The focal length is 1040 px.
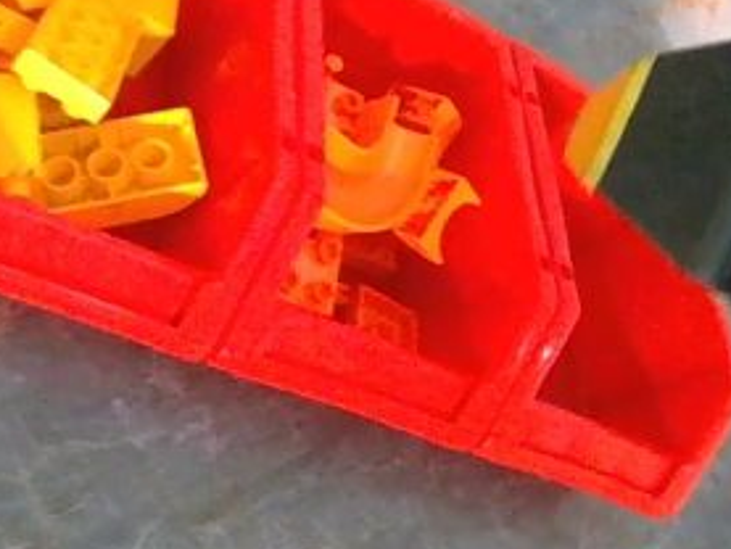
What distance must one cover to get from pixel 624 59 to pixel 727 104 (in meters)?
0.54

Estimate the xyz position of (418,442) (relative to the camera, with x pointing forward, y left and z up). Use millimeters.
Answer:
(432, -20, -68)

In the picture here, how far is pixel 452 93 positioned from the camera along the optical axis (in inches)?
18.58

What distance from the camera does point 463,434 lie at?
0.40 m

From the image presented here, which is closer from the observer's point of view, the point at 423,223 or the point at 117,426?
the point at 117,426

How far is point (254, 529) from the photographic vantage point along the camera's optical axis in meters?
0.36

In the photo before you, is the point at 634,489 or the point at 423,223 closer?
the point at 423,223

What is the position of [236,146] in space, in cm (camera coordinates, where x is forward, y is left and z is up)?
(35.6, 4.5, 4.4)

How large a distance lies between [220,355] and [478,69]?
0.641 feet

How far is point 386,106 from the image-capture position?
416 millimetres

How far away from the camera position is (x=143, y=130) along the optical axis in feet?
1.18

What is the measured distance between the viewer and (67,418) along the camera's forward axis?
327mm

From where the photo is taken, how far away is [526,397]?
15.88 inches

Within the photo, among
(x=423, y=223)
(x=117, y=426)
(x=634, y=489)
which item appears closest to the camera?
(x=117, y=426)

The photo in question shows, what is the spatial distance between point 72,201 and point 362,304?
5.02 inches

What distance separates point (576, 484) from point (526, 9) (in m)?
0.35

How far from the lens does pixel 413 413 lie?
1.270 feet

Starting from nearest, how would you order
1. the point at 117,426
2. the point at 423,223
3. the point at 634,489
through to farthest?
the point at 117,426 → the point at 423,223 → the point at 634,489

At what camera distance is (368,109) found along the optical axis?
16.57 inches

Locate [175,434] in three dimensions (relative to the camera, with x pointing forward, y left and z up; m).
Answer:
(0.353, 0.065, -0.054)

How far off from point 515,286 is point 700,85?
0.17 m

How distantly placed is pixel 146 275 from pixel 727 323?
0.28m
